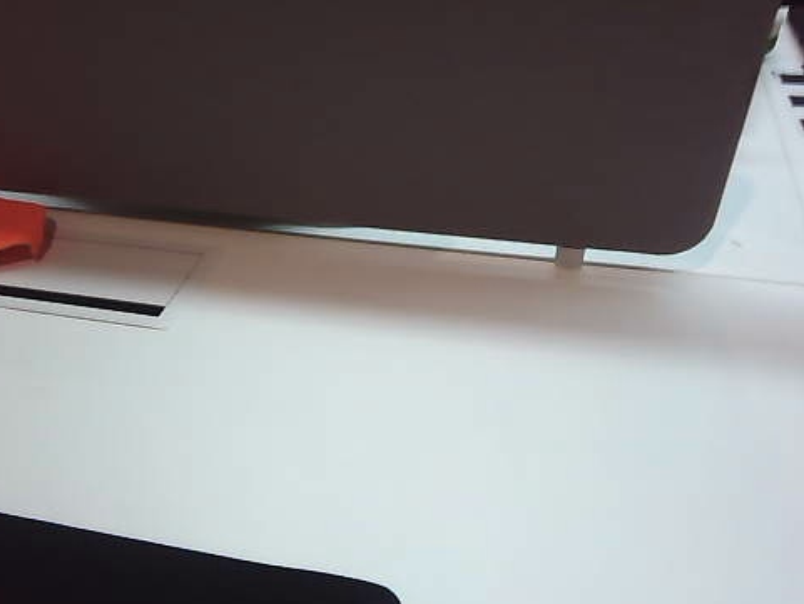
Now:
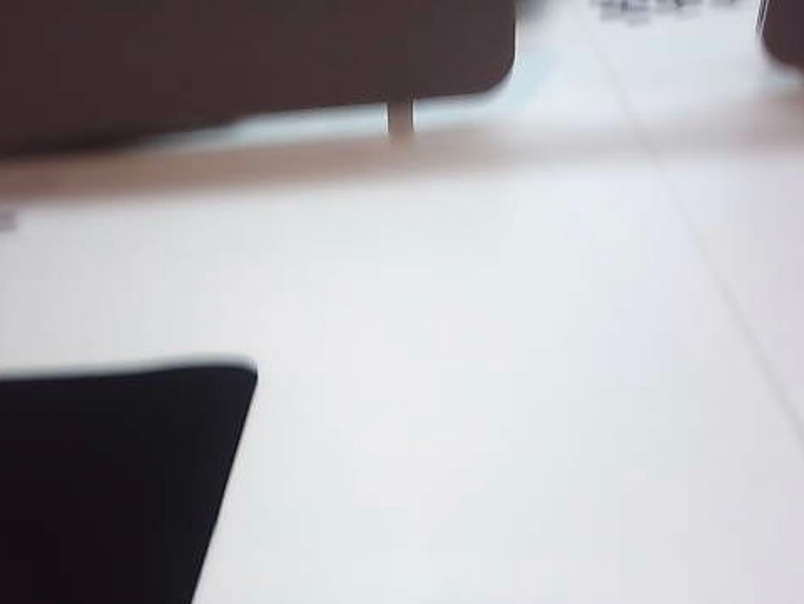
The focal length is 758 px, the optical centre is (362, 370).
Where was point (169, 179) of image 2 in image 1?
[319, 282]
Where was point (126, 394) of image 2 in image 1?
out of view
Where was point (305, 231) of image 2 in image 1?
[457, 398]
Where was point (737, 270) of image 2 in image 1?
out of view
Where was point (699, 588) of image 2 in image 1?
out of view
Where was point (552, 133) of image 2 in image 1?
[737, 306]
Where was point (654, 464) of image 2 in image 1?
out of view
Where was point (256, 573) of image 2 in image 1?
out of view
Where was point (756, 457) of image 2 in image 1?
out of view
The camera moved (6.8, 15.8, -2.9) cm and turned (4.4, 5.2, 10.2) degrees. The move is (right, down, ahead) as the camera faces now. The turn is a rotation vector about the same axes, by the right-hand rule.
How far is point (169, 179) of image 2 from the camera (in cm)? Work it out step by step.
Match in image 1: (319, 282)
Lens distortion: small
Corrected for the turn = (319, 282) rotated by (-4.4, -5.2, -10.2) degrees = (240, 355)
Parallax in y = 355 - 179 = 176 px
Pixels from centre = 355 - 370 = -15 px
Depth = (focal length · move down - pixels from centre · move ahead) / parallax = (758 · 15.8 - (-15) · (-2.9)) / 176 = (11976.4 - 43.5) / 176 = 11932.9 / 176 = 67.8 cm
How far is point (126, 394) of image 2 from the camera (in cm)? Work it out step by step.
Match in image 1: out of view, so can't triangulate
Depth ≈ 42.8 cm
